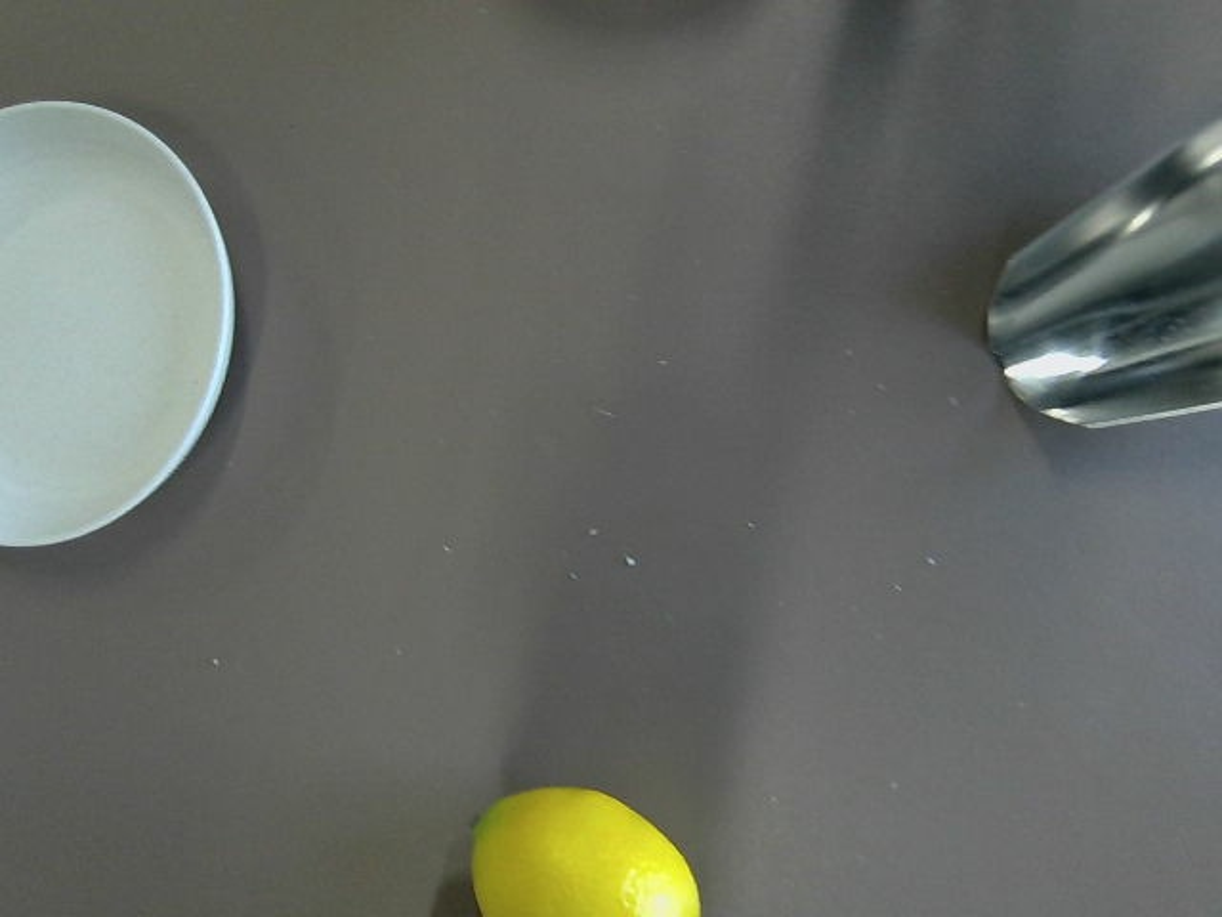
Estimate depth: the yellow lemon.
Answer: About 313 mm
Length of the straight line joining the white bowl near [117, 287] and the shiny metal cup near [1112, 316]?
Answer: About 429 mm
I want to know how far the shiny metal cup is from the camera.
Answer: About 326 mm
